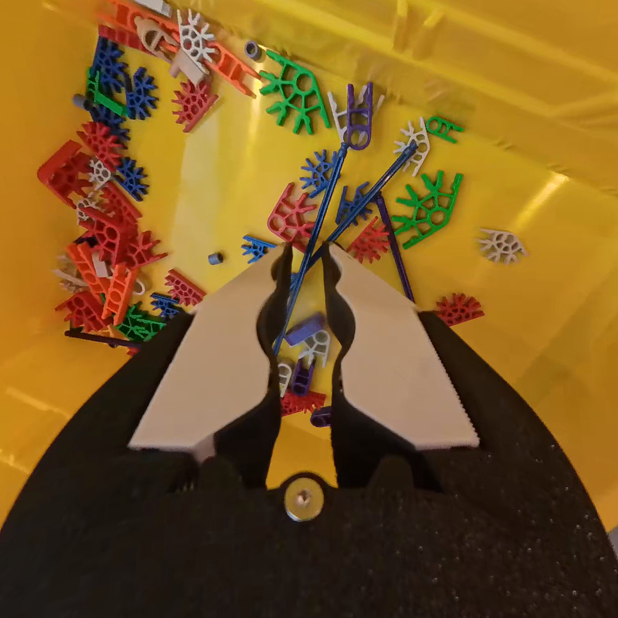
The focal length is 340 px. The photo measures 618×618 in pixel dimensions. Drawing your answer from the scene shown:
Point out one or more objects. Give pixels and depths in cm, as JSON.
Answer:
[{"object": "purple connector", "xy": [356, 118], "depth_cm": 13.2}, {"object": "red connector", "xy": [290, 215], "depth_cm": 15.3}]

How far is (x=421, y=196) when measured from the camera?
0.470 ft

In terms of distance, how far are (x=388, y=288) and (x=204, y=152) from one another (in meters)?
0.11

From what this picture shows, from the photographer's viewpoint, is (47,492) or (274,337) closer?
(47,492)

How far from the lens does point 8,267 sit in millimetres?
159

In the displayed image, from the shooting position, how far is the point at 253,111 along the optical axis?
14.1 cm

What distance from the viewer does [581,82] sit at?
2.57 inches

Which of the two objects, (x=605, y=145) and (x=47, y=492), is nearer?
(x=47, y=492)

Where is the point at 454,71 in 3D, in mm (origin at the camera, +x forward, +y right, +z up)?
(84, 38, 63)

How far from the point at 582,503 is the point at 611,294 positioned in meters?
0.13

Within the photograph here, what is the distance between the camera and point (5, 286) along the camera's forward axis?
0.16m

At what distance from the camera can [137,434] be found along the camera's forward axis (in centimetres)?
6.8

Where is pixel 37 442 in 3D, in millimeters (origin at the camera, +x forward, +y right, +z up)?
(165, -125, -60)

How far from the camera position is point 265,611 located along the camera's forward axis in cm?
4.5

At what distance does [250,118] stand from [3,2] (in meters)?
0.09

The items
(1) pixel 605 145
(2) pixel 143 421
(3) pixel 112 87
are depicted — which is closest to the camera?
(2) pixel 143 421

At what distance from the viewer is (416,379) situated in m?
0.08

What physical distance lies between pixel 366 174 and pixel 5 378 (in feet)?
0.68
